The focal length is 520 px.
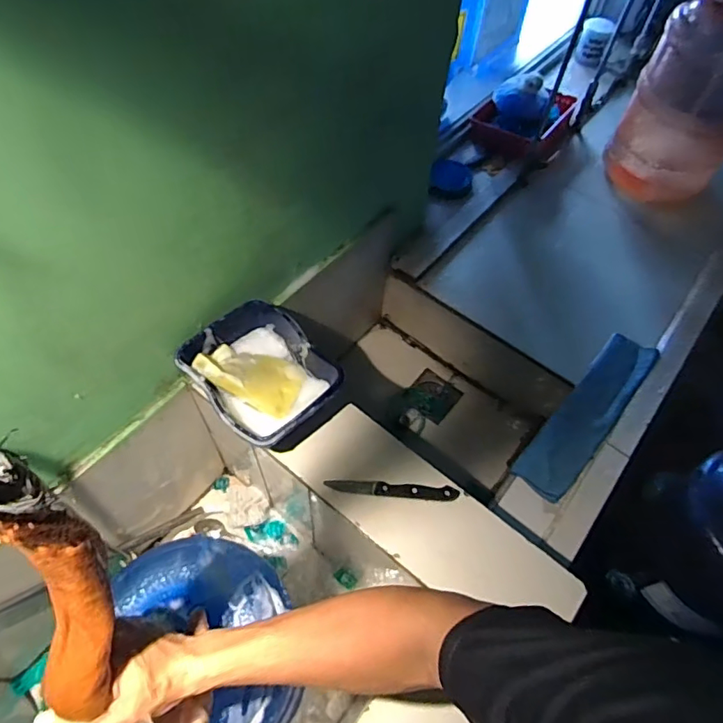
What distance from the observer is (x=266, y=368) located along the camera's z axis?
0.750m

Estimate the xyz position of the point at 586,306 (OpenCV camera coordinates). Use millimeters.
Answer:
(485, -118, 1118)

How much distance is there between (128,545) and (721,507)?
0.953 metres

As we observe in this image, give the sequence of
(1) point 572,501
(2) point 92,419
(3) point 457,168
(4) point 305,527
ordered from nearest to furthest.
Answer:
1. (2) point 92,419
2. (1) point 572,501
3. (4) point 305,527
4. (3) point 457,168

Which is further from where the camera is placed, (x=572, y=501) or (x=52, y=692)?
(x=572, y=501)

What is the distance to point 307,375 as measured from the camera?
29.76 inches

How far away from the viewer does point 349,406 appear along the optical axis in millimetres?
769

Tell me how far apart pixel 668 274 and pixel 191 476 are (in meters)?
1.127

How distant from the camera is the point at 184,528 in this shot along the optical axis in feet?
3.308

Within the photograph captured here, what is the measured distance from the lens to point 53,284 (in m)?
0.526

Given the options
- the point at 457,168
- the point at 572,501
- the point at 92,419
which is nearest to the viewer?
the point at 92,419

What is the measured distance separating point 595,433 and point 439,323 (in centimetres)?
40.4

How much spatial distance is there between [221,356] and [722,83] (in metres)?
1.228

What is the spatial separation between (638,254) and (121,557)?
4.059ft

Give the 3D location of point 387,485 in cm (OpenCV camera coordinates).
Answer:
(3.6, 16.9, 70.7)

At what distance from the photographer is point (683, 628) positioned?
0.954 metres

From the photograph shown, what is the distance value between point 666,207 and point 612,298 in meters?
0.332

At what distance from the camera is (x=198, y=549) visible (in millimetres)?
648

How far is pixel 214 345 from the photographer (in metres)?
0.755

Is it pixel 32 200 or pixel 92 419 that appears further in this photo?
pixel 92 419

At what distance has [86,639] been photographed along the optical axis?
37.8 cm

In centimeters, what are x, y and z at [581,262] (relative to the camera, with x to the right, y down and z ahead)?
(50.7, -22.8, 119.5)

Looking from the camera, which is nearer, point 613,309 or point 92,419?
point 92,419
